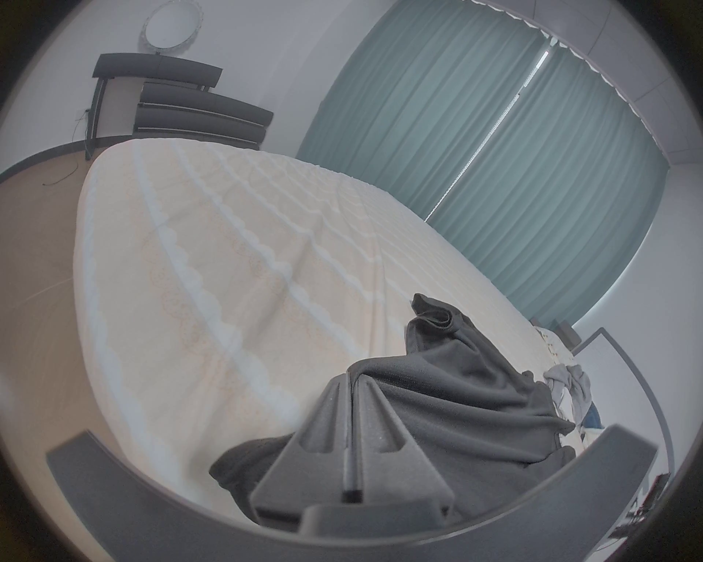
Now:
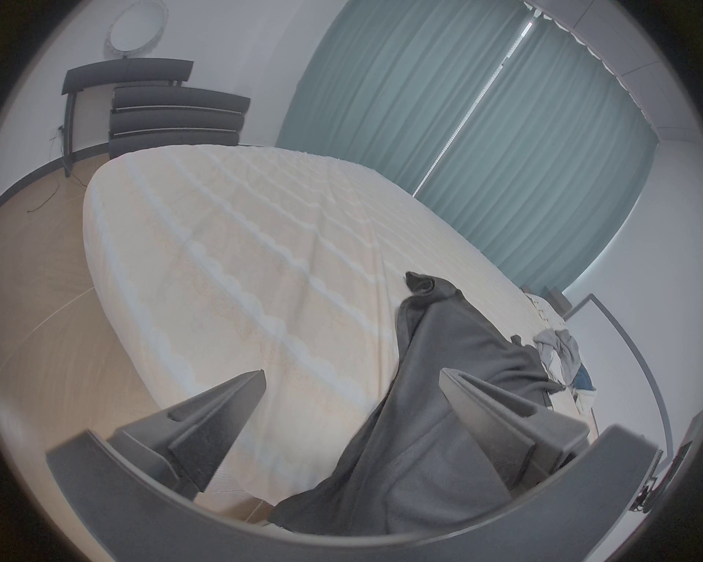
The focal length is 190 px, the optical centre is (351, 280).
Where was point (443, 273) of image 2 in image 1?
[452, 298]
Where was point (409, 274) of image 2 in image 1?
[417, 297]
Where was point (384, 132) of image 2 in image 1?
[399, 156]
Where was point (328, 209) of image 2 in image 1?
[330, 218]
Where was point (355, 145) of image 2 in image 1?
[370, 167]
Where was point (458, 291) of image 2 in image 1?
[467, 319]
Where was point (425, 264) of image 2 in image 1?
[433, 287]
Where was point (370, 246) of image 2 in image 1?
[372, 260]
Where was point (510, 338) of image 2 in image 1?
[522, 374]
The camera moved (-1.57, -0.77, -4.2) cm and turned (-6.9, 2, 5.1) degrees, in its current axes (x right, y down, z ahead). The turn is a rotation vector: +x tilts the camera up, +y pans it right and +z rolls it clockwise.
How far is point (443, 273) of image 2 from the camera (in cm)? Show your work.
Match in image 1: (452, 298)
Lens distortion: too large to triangulate
Estimated depth ≈ 42.8 cm
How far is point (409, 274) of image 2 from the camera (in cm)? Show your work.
Match in image 1: (417, 297)
Lens distortion: small
Without the rotation = (417, 297) rotated by (6.9, -2, -5.1) degrees = (410, 268)
Parallax in y = 268 - 274 = -6 px, too small to triangulate
Estimated depth ≈ 30.3 cm
